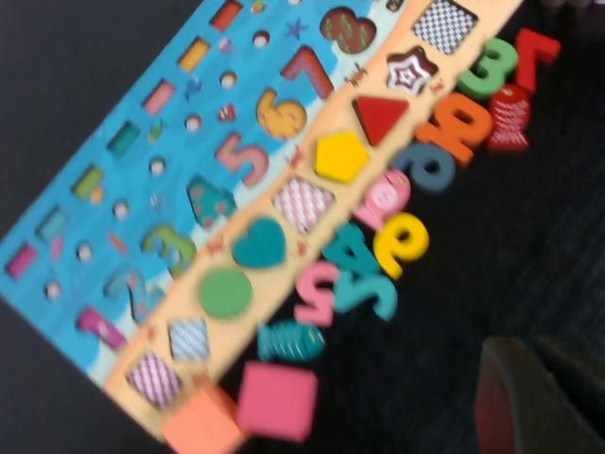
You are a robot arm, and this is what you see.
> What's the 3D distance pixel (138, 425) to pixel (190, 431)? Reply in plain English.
They're about 39mm apart.
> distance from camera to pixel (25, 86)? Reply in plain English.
Approximately 400mm.
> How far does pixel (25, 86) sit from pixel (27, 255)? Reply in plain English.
Roughly 122mm.
